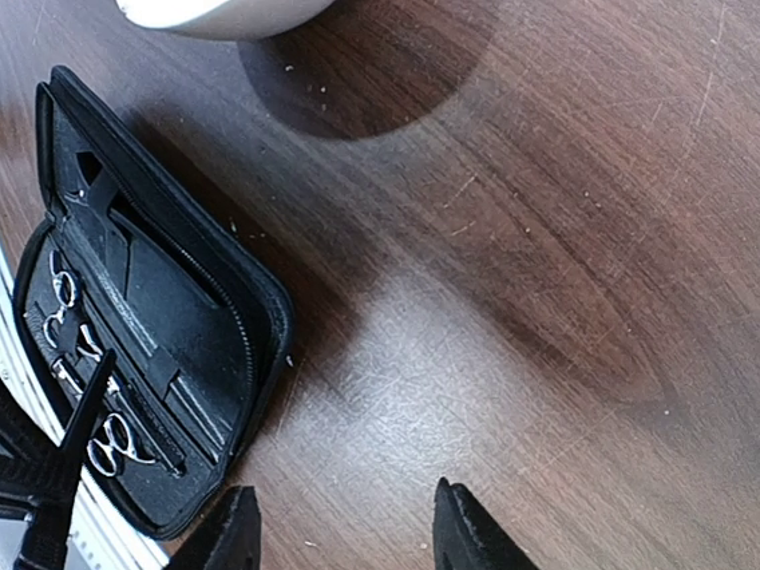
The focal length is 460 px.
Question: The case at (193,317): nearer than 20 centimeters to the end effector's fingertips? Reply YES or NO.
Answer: YES

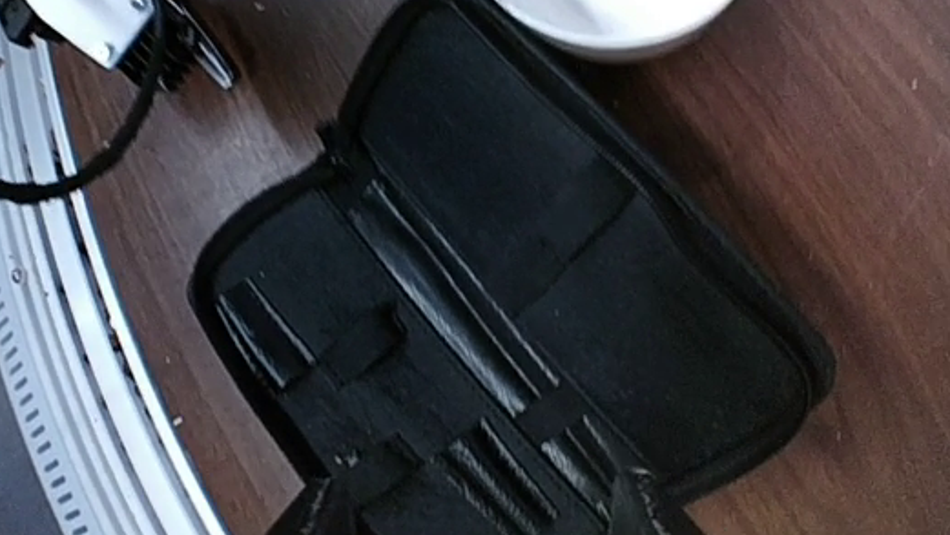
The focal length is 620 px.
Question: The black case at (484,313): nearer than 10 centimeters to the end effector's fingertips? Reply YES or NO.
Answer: NO

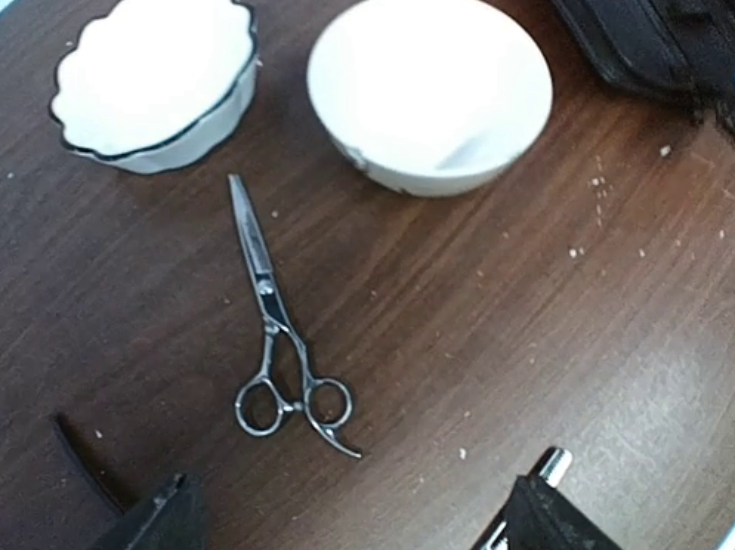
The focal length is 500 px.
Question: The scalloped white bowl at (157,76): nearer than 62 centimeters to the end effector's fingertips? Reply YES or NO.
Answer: YES

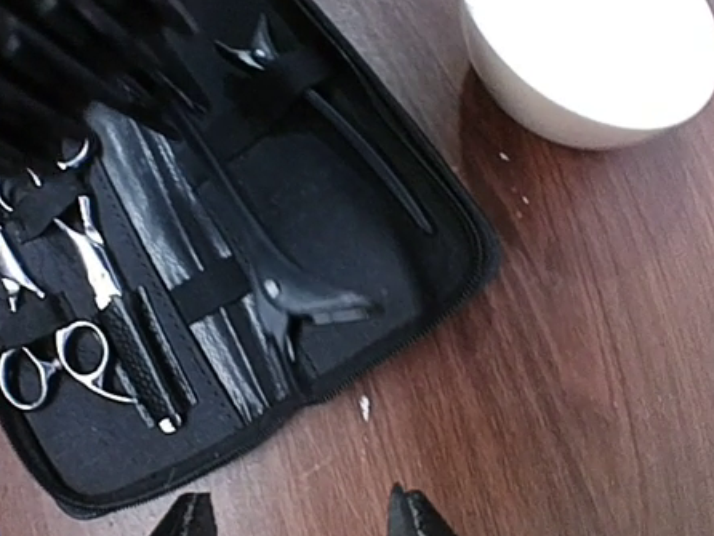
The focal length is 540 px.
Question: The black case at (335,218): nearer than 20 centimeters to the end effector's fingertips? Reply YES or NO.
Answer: YES

